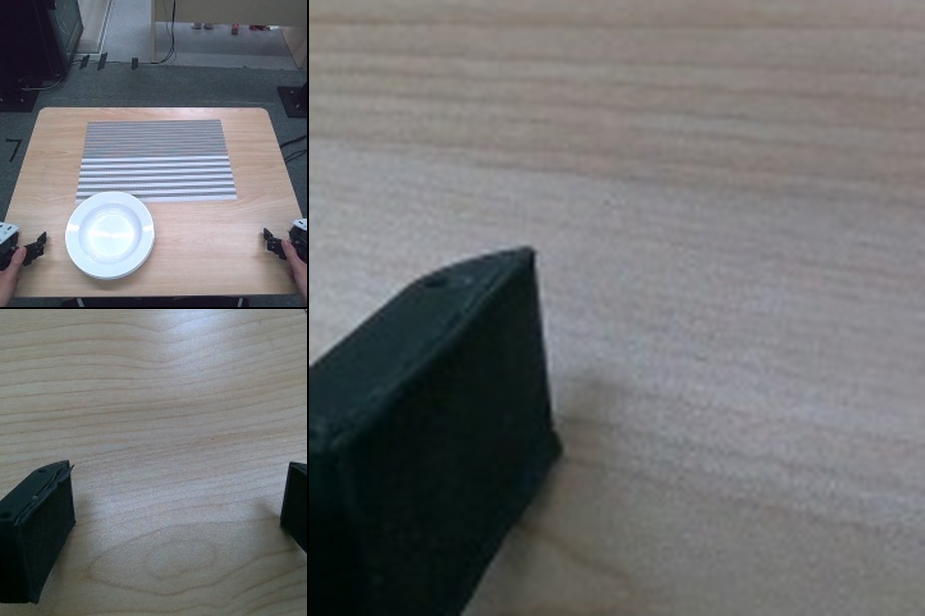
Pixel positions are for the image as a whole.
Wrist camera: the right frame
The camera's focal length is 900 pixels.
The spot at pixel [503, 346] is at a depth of 8.4 centimetres.
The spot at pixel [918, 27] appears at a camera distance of 11.9 centimetres.
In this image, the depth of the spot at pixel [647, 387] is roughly 10.7 centimetres.
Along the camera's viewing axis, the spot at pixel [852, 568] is 9.3 centimetres out.
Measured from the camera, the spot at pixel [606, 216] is 11.8 centimetres away.
